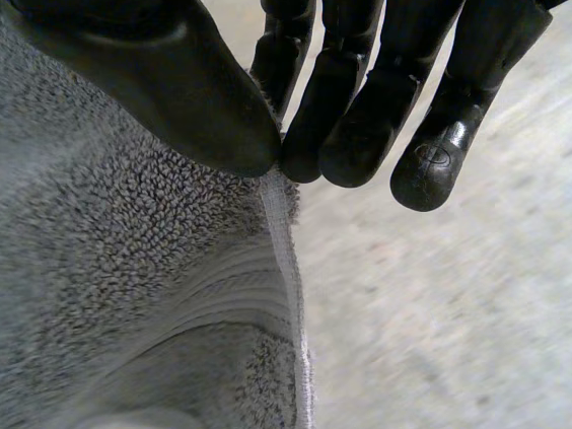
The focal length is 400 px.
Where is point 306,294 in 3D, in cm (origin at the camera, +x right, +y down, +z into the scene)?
(2.8, 10.6, 52.8)

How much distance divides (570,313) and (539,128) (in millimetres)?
292

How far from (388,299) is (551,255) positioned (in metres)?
0.239

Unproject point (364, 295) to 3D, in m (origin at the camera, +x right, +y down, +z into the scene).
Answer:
(0.104, 0.107, 0.526)

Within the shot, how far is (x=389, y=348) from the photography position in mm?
498

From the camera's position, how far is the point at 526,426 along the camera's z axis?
0.459 meters

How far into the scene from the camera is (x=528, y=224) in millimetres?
558

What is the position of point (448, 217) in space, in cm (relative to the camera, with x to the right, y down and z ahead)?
(23.3, 0.4, 56.6)

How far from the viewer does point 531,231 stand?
0.554 meters

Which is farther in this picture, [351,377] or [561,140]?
[561,140]

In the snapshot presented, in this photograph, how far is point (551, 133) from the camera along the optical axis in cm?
61.7

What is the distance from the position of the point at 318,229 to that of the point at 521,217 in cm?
29.3

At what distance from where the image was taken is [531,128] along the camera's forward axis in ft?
2.039

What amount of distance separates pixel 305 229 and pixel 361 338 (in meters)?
0.163

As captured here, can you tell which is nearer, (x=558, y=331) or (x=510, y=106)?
(x=558, y=331)

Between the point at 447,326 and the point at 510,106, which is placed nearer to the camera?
the point at 447,326

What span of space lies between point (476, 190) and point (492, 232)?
0.223 feet

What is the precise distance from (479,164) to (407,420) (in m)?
0.376

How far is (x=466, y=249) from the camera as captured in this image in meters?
0.547

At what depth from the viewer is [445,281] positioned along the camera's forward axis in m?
0.530

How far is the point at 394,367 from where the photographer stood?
489 millimetres
